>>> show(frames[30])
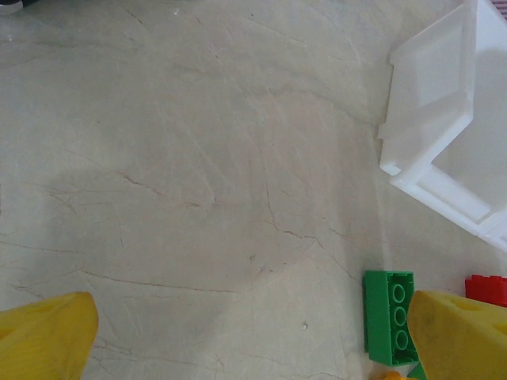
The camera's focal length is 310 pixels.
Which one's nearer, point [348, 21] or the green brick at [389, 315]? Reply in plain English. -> Out of point [348, 21] and the green brick at [389, 315], closest to the camera is the green brick at [389, 315].
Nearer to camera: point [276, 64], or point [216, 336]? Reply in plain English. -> Of point [216, 336] and point [276, 64], the one nearer the lens is point [216, 336].
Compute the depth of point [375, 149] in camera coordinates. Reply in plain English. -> The camera depth at point [375, 149] is 0.278 m.
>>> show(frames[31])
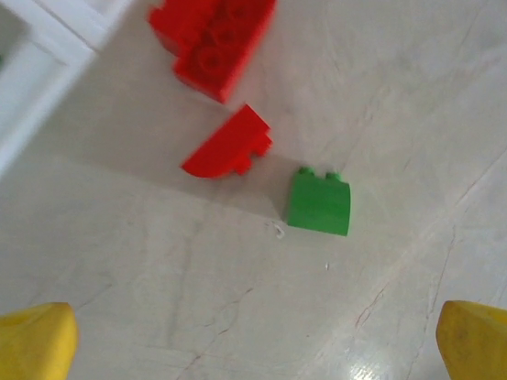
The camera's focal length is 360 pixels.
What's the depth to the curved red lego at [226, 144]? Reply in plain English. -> The curved red lego at [226, 144] sits 0.185 m from the camera.
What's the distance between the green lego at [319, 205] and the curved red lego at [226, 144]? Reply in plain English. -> The vector from the green lego at [319, 205] to the curved red lego at [226, 144] has a length of 0.057 m.
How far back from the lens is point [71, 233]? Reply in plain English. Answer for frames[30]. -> Seen from the camera, point [71, 233] lies at a depth of 0.154 m.
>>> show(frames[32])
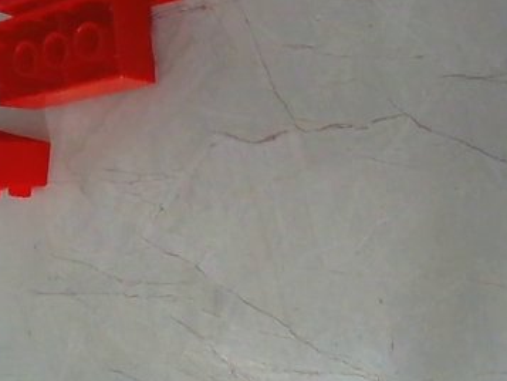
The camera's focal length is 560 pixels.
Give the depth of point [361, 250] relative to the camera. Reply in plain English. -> Point [361, 250] has a depth from the camera of 0.180 m.
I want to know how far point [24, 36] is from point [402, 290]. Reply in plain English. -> The straight-line distance between point [24, 36] and point [402, 290] is 0.168 m.
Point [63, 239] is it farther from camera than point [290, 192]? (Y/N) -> Y
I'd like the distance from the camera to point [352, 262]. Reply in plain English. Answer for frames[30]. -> Relative to the camera, point [352, 262] sits at a depth of 0.241 m.
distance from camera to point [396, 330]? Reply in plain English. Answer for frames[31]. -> Seen from the camera, point [396, 330] lies at a depth of 0.214 m.
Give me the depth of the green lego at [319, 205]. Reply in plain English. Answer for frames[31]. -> The camera is separated from the green lego at [319, 205] by 0.186 m.
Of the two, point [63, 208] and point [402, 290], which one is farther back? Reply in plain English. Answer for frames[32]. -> Out of point [63, 208] and point [402, 290], the one further from the camera is point [63, 208].
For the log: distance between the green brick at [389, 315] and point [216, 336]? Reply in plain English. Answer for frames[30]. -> distance from the green brick at [389, 315] to point [216, 336] is roughly 0.123 m
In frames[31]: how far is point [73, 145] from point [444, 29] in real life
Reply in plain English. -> The segment joining point [444, 29] and point [73, 145] has a length of 0.237 m.
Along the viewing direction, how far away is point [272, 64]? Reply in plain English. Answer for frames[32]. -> Measured from the camera, point [272, 64] is 0.193 m away.
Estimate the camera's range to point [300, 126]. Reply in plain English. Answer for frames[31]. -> From where the picture was taken, point [300, 126] is about 0.217 m away.
